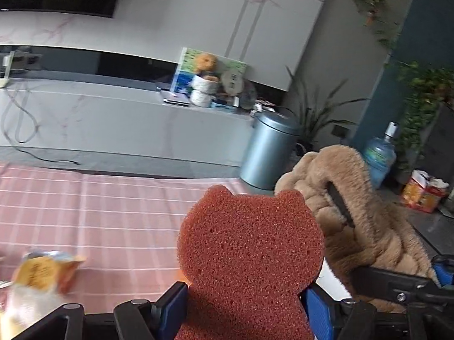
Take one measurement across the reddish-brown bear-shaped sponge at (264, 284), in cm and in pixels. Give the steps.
True span ≈ 4.9 cm
Opposite edges: (190, 283), (306, 286)
Span in pixels = √((306 - 190)² + (286 - 283)²) = 116 px
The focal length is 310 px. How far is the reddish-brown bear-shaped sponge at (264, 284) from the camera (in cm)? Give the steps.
Depth = focal length × true span / span in pixels = 310 × 4.9 / 116 = 13.1 cm
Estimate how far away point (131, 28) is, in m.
1.307
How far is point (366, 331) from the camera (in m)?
0.076
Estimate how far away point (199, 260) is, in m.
0.128
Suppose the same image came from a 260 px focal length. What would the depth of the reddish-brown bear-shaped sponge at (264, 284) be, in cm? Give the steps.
Depth = focal length × true span / span in pixels = 260 × 4.9 / 116 = 11.0 cm
